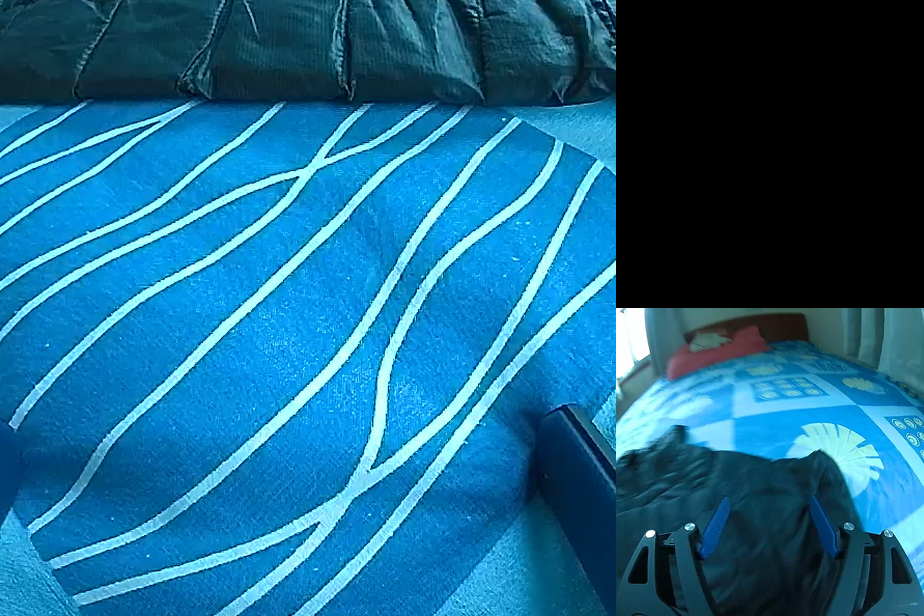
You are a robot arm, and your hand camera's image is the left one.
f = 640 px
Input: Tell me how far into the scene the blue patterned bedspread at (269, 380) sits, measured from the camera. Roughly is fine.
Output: around 11 cm
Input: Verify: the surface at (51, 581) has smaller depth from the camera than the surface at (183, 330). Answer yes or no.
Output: yes
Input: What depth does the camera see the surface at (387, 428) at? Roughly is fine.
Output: around 11 cm
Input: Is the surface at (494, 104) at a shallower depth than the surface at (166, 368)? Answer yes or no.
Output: no
